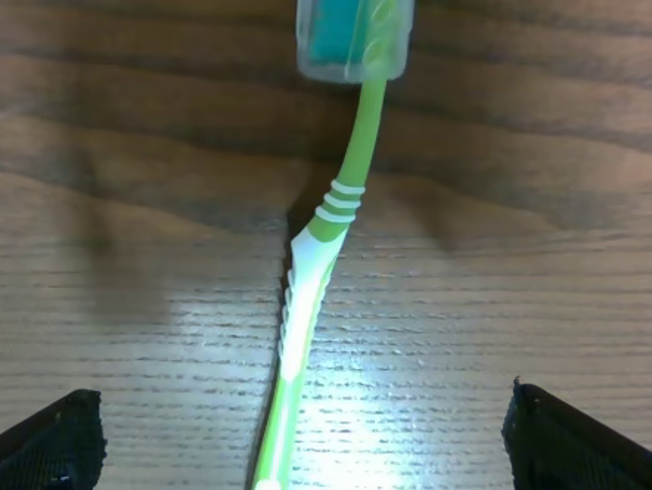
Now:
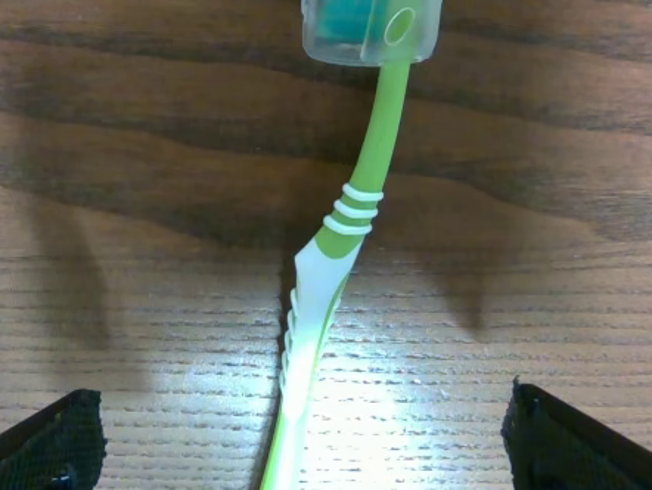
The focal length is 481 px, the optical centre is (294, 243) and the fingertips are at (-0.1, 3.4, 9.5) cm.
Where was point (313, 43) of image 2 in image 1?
[306, 64]
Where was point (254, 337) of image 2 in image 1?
[257, 312]
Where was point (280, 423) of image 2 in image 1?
[279, 388]
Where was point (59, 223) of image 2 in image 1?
[91, 214]
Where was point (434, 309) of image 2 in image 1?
[411, 288]
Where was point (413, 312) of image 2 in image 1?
[393, 290]
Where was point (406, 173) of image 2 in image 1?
[384, 171]
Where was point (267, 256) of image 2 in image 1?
[267, 241]
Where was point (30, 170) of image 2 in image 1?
[66, 169]
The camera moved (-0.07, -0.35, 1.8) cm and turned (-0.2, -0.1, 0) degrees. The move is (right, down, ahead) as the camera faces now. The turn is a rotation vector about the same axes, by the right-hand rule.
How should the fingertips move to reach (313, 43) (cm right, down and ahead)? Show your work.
Match in image 1: (306, 64)
Lens distortion: small
Without the rotation = (306, 64) rotated by (0.2, 0.1, 0) degrees = (307, 62)
Disparity in y = 62 - 43 = 19 px
Pixels from centre = 62 - 243 = -181 px
Depth = (focal length * move down - pixels from centre * move ahead) / disparity = (481 * (-0.35) - (-181) * 1.8) / 19 = (-168.35 - (-325.8)) / 19 = 157.45 / 19 = 8.3 cm
Right of the camera = (x - centre x) * depth / focal length = (313 - 294) * 8.3 / 481 = 0.3 cm
Down from the camera = (y - centre y) * depth / focal length = (43 - 243) * 8.3 / 481 = -3.5 cm
From the fingertips = (right, down, depth) - fingertips = (0.3, -3.5, 8.3) - (-0.1, 3.4, 9.5) = (0.4, -6.9, -1.2) cm
Between the fingers? no
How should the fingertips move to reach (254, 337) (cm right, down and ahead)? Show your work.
Match in image 1: (257, 312)
Lens distortion: small
Without the rotation = (257, 312) rotated by (0.2, 0.1, 0) degrees = (258, 310)
Disparity in y = 310 - 337 = -27 px
Pixels from centre = 310 - 243 = 67 px
Depth = (focal length * move down - pixels from centre * move ahead) / disparity = (481 * (-0.35) - 67 * 1.8) / (-27) = (-168.35 - 120.6) / (-27) = -288.95 / (-27) = 10.7 cm
Right of the camera = (x - centre x) * depth / focal length = (254 - 294) * 10.7 / 481 = -0.9 cm
Down from the camera = (y - centre y) * depth / focal length = (337 - 243) * 10.7 / 481 = 2.1 cm
From the fingertips = (right, down, depth) - fingertips = (-0.9, 2.1, 10.7) - (-0.1, 3.4, 9.5) = (-0.8, -1.3, 1.2) cm
Between the fingers? no
